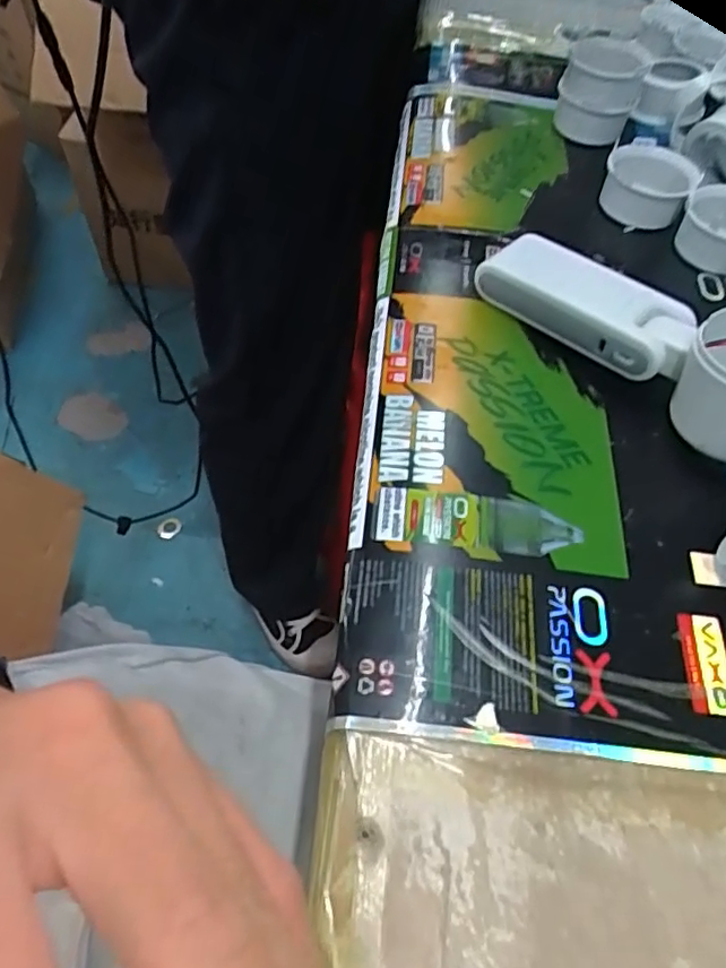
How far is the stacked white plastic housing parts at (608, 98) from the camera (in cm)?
45.3
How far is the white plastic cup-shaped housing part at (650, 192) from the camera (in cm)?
41.0
